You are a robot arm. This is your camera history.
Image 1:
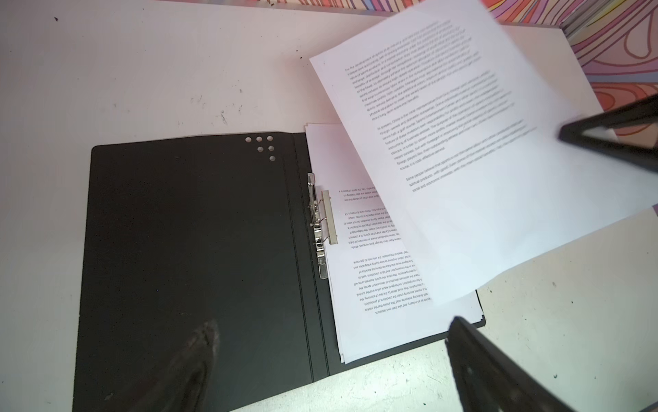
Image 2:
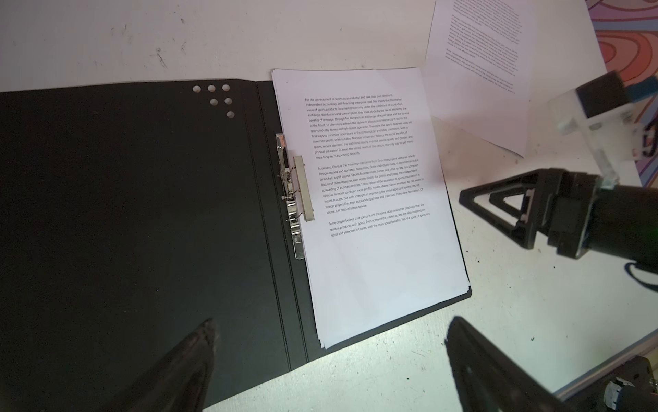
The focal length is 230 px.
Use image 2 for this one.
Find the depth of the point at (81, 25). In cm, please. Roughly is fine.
It's roughly 24 centimetres from the lens.
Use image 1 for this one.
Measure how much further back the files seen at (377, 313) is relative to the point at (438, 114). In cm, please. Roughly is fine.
By about 6 centimetres.
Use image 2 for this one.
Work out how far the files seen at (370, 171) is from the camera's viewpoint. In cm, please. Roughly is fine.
30 centimetres from the camera.
